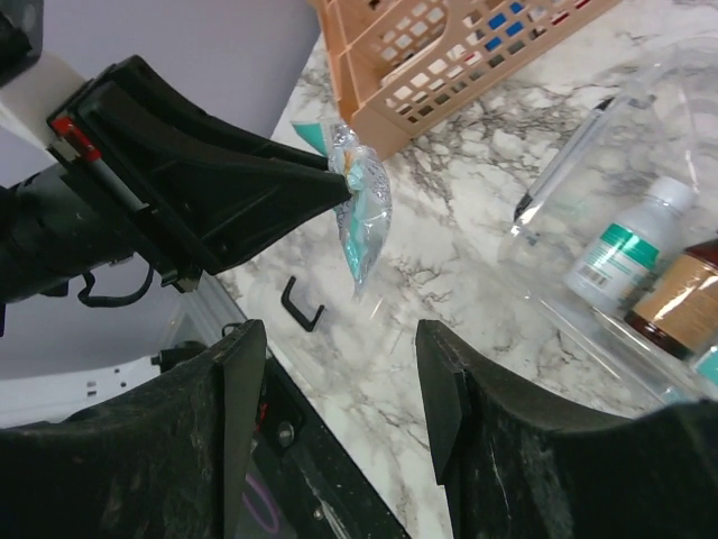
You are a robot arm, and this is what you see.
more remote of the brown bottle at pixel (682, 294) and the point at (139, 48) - the point at (139, 48)
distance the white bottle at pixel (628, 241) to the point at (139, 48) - 60 cm
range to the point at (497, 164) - 43 cm
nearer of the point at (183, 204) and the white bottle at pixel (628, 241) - the point at (183, 204)
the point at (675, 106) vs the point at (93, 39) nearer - the point at (675, 106)
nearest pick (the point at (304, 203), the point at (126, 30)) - the point at (304, 203)
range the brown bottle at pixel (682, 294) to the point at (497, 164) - 20 cm
